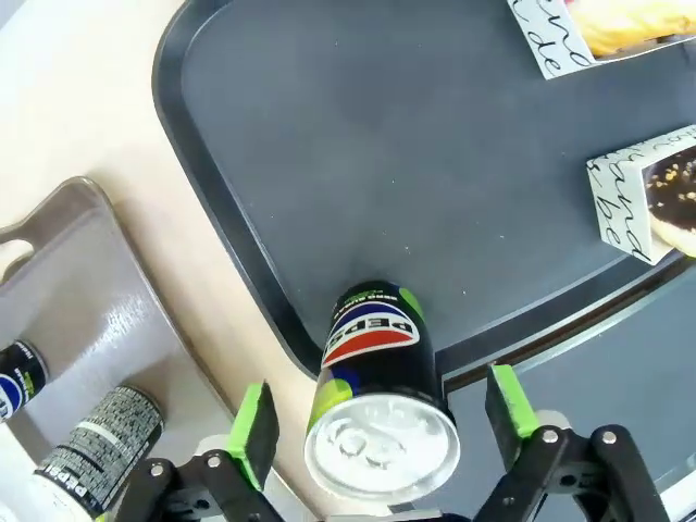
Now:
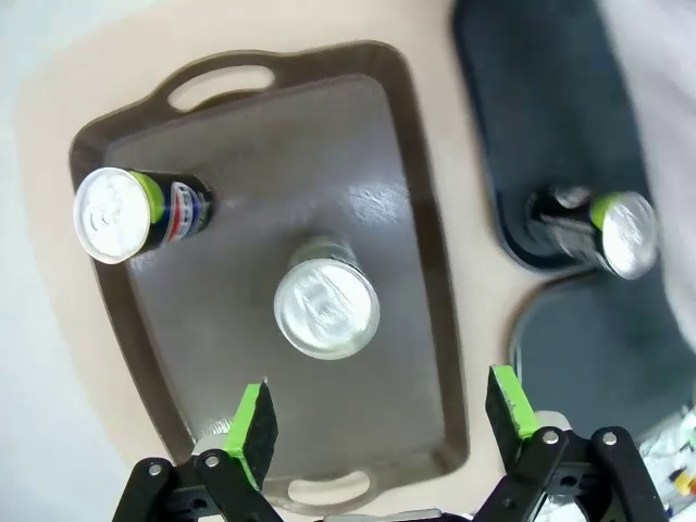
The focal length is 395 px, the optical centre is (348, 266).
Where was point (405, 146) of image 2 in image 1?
[154, 281]
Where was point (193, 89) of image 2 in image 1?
out of view
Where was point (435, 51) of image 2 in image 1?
[154, 142]
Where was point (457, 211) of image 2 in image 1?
[243, 340]
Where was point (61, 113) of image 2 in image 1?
out of view
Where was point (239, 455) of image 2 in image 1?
on the gripper
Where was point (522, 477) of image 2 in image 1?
on the gripper
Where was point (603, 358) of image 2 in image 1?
hidden
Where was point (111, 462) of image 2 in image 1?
out of view
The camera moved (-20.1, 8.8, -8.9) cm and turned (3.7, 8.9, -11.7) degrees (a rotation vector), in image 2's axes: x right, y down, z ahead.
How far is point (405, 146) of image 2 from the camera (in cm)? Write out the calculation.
In image 1: (154, 281)
Lens distortion: too large to triangulate
Depth by eye ≈ 29.5 cm
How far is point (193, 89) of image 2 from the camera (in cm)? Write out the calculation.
In image 1: out of view, so can't triangulate
Depth by eye ≈ 27.5 cm
